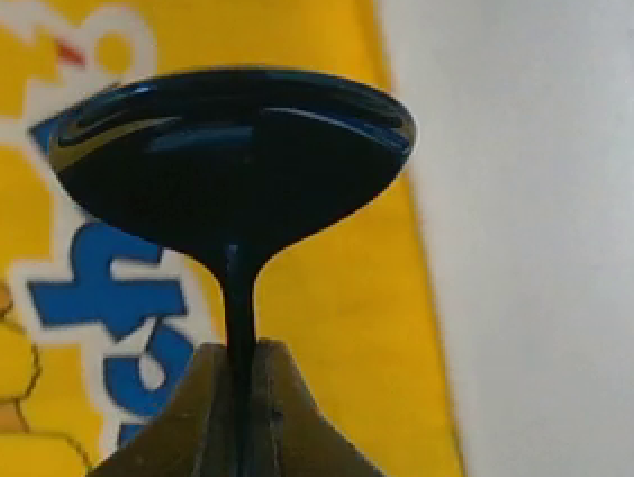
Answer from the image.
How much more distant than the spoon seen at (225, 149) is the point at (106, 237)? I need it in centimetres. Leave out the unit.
23.1
